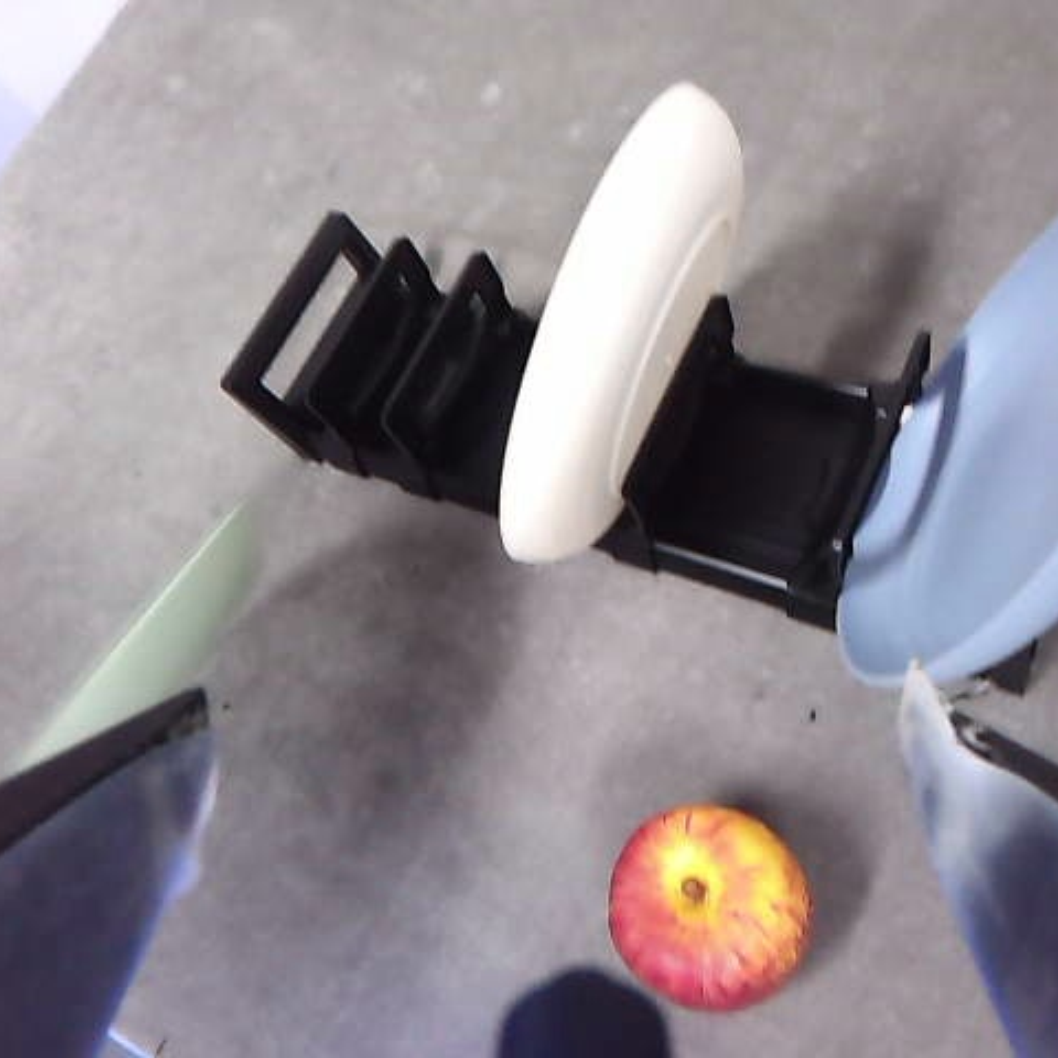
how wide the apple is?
6.9 centimeters
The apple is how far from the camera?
34.7 centimeters
